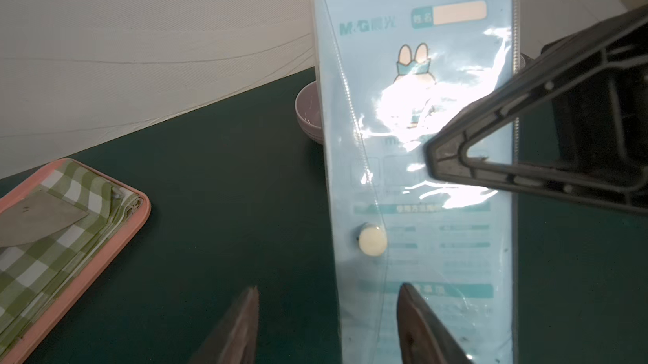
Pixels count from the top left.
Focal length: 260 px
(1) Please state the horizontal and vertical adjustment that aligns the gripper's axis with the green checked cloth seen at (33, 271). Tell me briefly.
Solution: The gripper should go 13.6 in left and 6.6 in down.
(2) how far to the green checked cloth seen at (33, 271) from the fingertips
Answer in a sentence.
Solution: The green checked cloth lies roughly 16.4 in from the fingertips.
